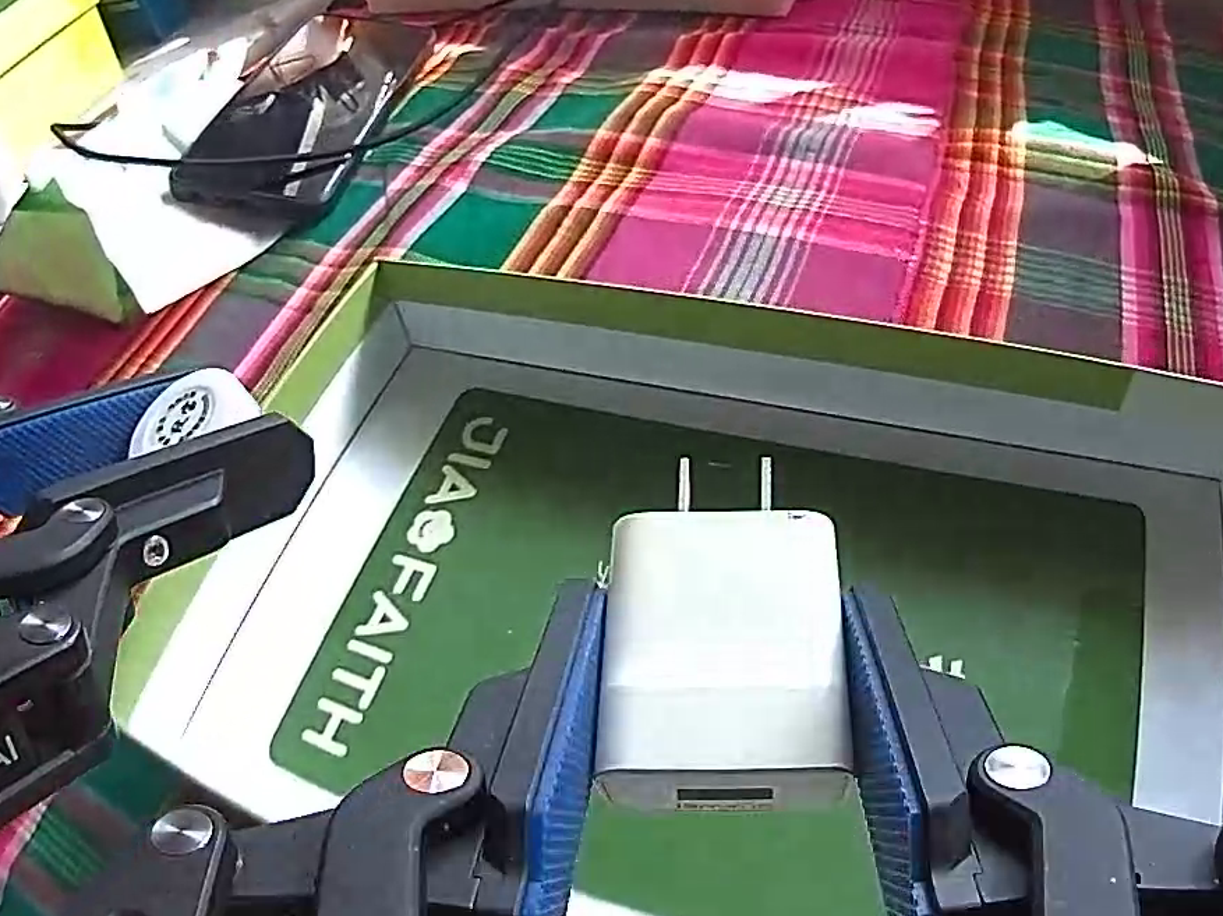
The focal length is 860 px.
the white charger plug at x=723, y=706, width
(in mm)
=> Somewhere near 30 mm.
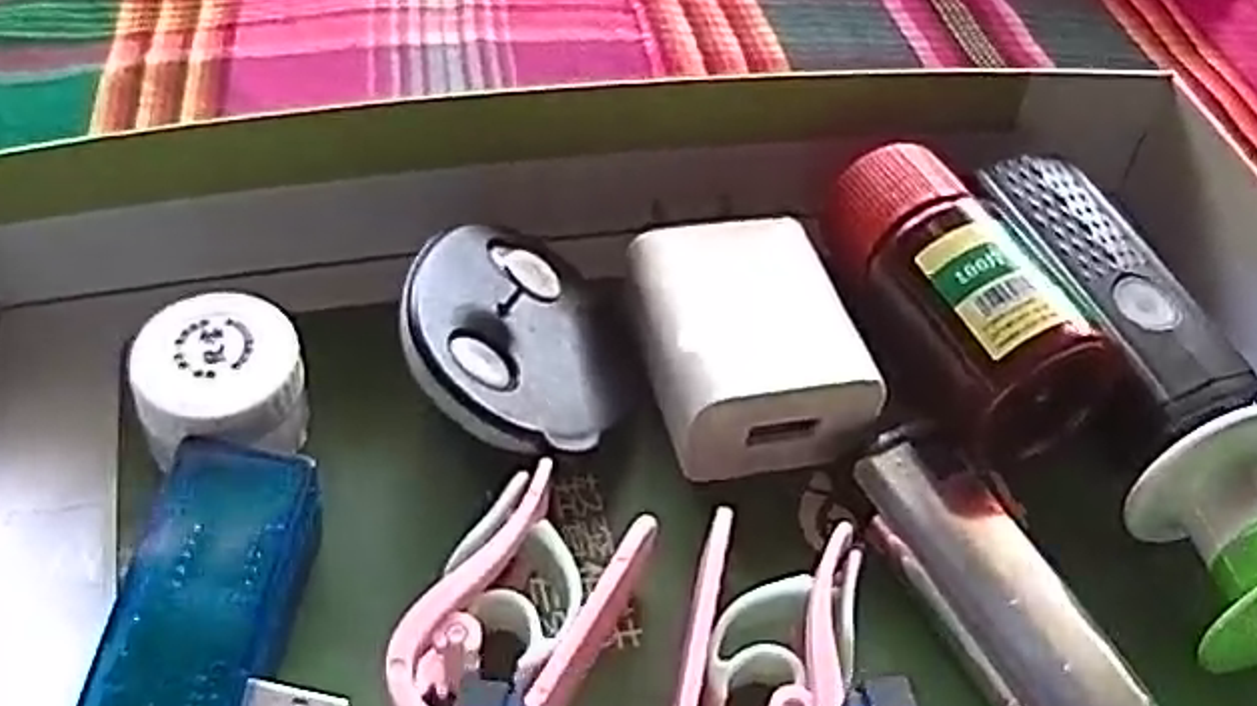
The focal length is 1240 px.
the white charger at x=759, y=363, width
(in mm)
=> Somewhere near 33 mm.
